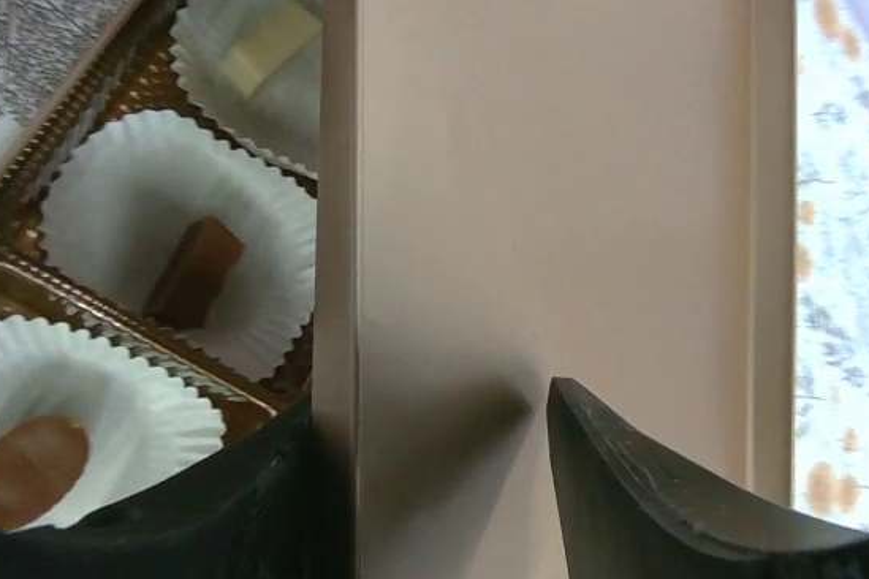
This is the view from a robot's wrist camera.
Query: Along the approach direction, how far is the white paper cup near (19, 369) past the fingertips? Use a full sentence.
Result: Ignoring sideways offset, the white paper cup near (19, 369) is ahead of the fingertips along the gripper's axis by 32 millimetres.
